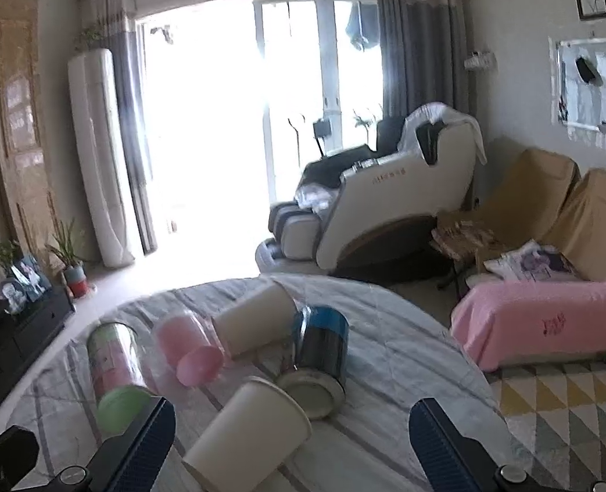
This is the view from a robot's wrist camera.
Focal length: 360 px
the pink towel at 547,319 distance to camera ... 750 mm.
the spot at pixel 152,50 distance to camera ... 2715 mm.
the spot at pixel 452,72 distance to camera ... 2351 mm.
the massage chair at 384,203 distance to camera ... 1804 mm.
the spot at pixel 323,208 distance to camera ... 1878 mm.
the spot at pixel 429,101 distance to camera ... 2464 mm.
